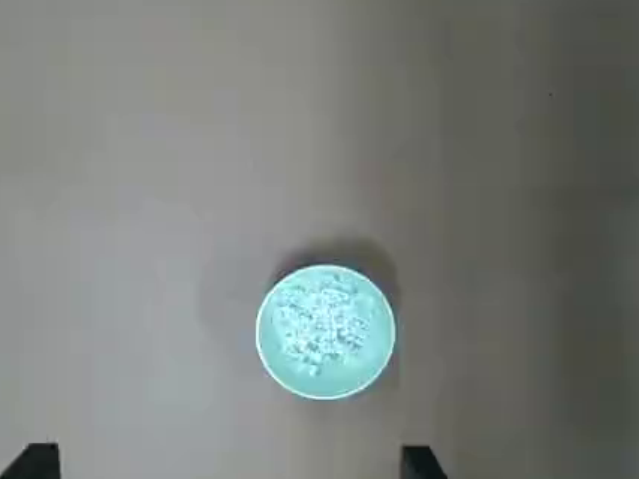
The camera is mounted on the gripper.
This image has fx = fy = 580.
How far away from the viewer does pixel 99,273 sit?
596 mm.
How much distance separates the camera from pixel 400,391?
628 mm.
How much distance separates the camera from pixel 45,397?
608 mm.
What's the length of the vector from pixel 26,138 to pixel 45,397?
281 mm.
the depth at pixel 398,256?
612 mm.
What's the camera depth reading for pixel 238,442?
625 mm.
